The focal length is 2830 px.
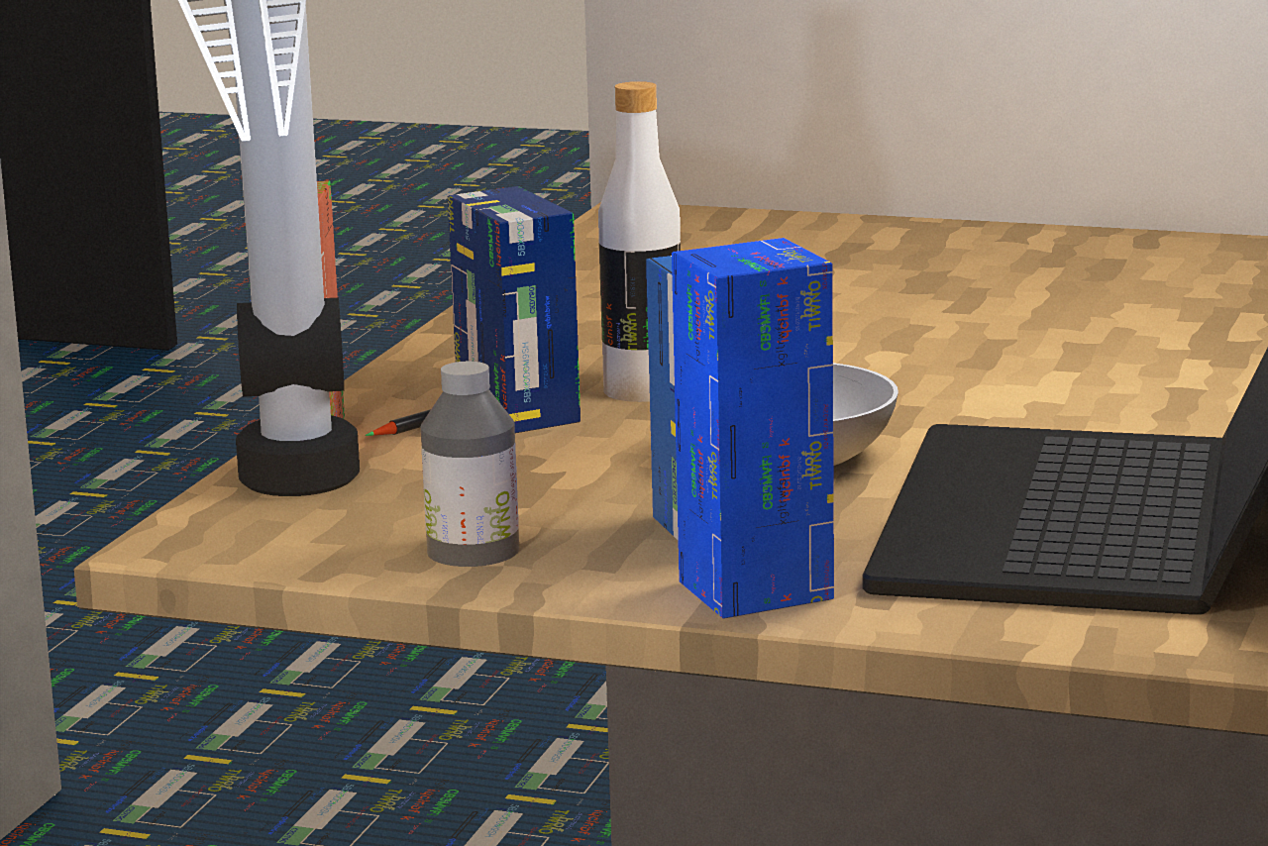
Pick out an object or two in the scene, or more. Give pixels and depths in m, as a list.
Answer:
- bottle [632, 240]: 2.057 m

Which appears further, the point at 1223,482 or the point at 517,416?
the point at 517,416

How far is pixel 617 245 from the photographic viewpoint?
206.3 cm

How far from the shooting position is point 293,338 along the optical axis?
74.39 inches

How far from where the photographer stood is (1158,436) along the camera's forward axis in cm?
194.9

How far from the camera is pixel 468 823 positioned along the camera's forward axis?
10.307 ft

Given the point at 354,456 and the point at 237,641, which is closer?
the point at 354,456

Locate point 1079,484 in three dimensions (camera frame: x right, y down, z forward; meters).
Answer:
(0.292, 0.041, 1.854)

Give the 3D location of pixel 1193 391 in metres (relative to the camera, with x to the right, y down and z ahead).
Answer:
(0.411, -0.023, 2.083)

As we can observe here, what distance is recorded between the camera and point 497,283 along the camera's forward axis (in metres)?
2.00

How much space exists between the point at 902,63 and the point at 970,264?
9.09 inches

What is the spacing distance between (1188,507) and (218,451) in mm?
2798

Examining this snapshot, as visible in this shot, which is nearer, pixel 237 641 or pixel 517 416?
pixel 517 416

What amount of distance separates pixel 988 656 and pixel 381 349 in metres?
3.39

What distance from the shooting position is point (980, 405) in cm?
206.5

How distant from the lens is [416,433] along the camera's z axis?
2.04 meters

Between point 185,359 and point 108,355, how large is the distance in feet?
0.48

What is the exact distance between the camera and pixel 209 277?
17.821ft
